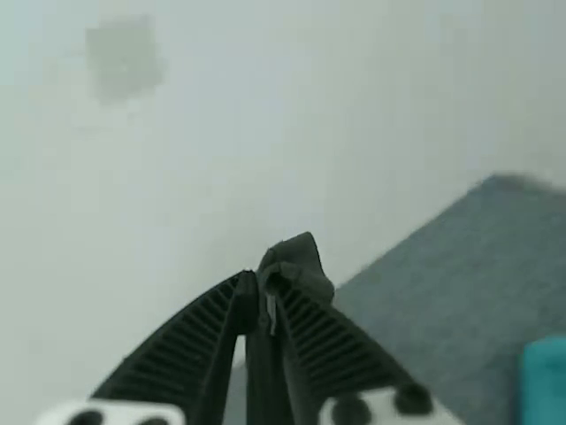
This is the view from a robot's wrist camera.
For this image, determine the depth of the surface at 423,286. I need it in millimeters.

521 mm

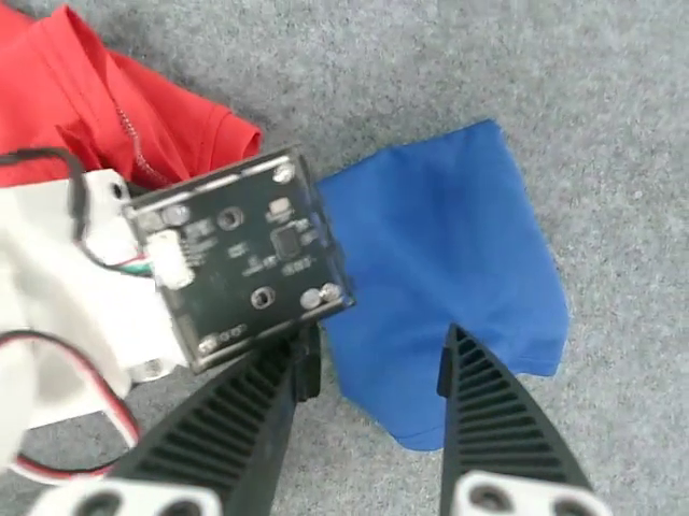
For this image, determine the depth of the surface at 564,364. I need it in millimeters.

339 mm

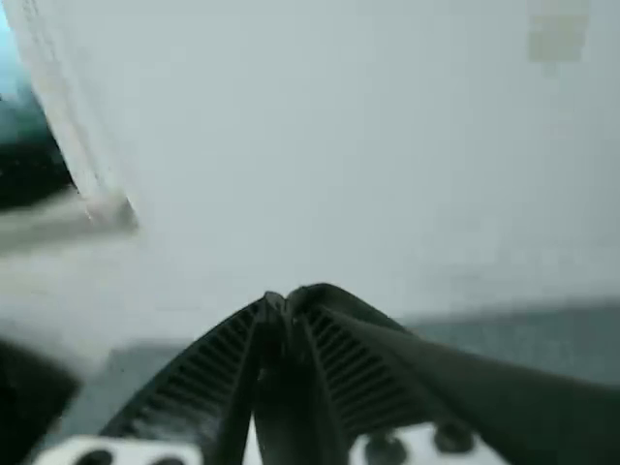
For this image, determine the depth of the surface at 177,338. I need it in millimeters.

693 mm

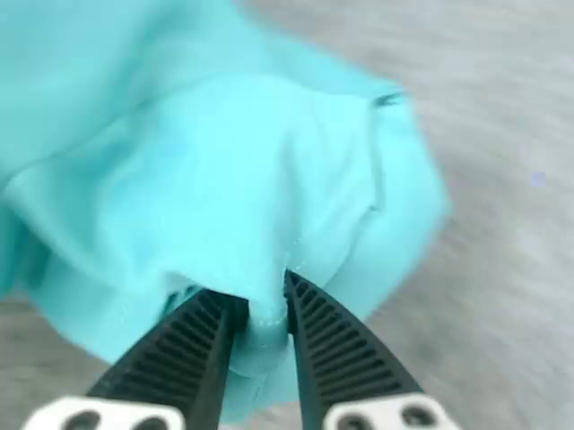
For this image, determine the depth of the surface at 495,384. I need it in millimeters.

213 mm

